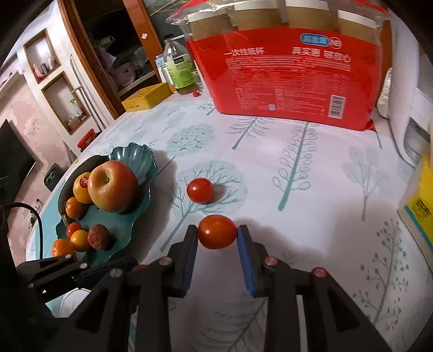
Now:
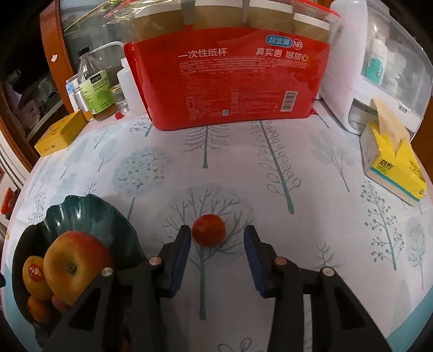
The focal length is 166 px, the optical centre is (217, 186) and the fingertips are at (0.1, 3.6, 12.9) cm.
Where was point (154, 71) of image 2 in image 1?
[208, 64]
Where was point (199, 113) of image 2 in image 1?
[248, 103]
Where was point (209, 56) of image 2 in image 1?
[249, 55]
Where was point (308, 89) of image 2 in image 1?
[359, 97]
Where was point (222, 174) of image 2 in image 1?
[242, 157]
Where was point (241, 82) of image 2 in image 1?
[282, 79]
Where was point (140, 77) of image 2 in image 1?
[200, 68]
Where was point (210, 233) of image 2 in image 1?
[200, 192]
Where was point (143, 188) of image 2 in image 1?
[183, 151]
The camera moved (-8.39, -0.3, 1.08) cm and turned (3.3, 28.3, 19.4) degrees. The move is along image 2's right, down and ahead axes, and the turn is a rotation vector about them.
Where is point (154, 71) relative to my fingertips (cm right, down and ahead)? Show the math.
Match in image 1: (208, 64)
Lens distortion: large, but it mostly cancels out here
With the camera's turn undone = (208, 64) rotated by (-3.3, -28.3, -19.4) degrees = (69, 78)
Disparity in x = 69 - 154 = -85 px
Pixels from centre = 69 - 217 = -148 px
Depth = (focal length · move right - pixels from centre · move ahead) / disparity = (166 · (-8.39) - (-148) · 1.08) / (-85) = (-1392.74 - (-159.84)) / (-85) = -1232.9 / (-85) = 14.5 cm
Right of the camera ≈ -7.1 cm
Down from the camera ≈ -13.1 cm
Offset = (right, down, depth) - fingertips = (-7.1, -13.1, 14.5) - (0.1, 3.6, 12.9) = (-7.2, -16.7, 1.6) cm
Is that point where the fingertips would close? no
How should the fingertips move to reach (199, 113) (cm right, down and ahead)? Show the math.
Match in image 1: (248, 103)
Lens distortion: large, but it mostly cancels out here
With the camera's turn undone = (248, 103) rotated by (-3.3, -28.3, -19.4) degrees = (136, 118)
Disparity in x = 136 - 199 = -63 px
Pixels from centre = 136 - 217 = -81 px
Depth = (focal length · move right - pixels from centre · move ahead) / disparity = (166 · (-8.39) - (-81) · 1.08) / (-63) = (-1392.74 - (-87.48)) / (-63) = -1305.26 / (-63) = 20.7 cm
Right of the camera ≈ -2.4 cm
Down from the camera ≈ -9.8 cm
Offset = (right, down, depth) - fingertips = (-2.4, -9.8, 20.7) - (0.1, 3.6, 12.9) = (-2.5, -13.4, 7.8) cm
Is that point where the fingertips would close? no
